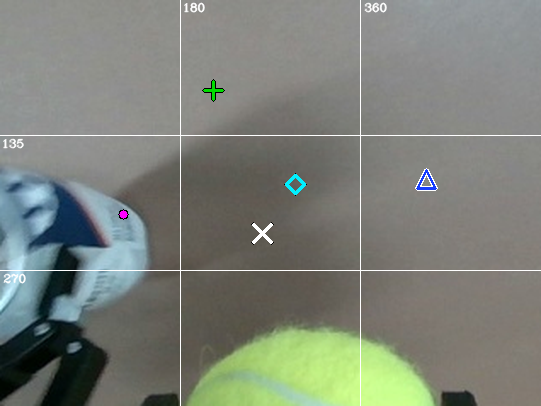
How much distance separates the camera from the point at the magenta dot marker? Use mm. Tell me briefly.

432 mm or so.

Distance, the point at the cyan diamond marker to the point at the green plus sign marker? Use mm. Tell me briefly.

Close to 88 mm.

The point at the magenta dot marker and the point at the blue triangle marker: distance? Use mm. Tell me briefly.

About 210 mm apart.

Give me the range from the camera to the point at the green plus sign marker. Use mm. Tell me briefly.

Looks like 472 mm.

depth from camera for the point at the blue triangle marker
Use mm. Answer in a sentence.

I'd say 470 mm.

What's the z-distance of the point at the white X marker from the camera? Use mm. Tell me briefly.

Depth: 490 mm.

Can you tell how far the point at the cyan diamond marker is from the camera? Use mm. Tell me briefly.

480 mm from the camera.

